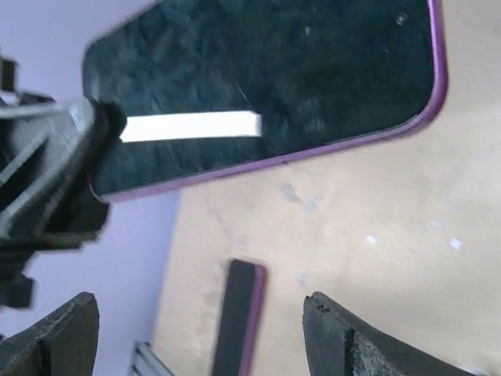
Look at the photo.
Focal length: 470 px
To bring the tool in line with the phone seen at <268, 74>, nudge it right.
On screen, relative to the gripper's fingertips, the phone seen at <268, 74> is higher.
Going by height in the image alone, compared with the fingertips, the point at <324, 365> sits lower.
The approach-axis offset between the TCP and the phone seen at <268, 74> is 1.8 inches.
